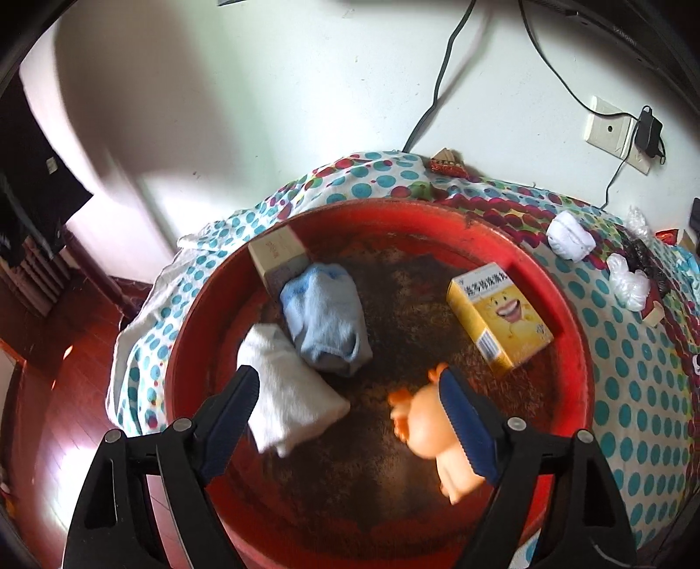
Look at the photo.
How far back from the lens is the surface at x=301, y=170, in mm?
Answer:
446 mm
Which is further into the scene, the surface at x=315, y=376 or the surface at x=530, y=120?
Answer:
the surface at x=530, y=120
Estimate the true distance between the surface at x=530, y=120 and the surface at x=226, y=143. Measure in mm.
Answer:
528 mm
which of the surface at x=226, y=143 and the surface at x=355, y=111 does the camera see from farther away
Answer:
the surface at x=226, y=143
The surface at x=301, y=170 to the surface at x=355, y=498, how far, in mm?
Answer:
483 mm
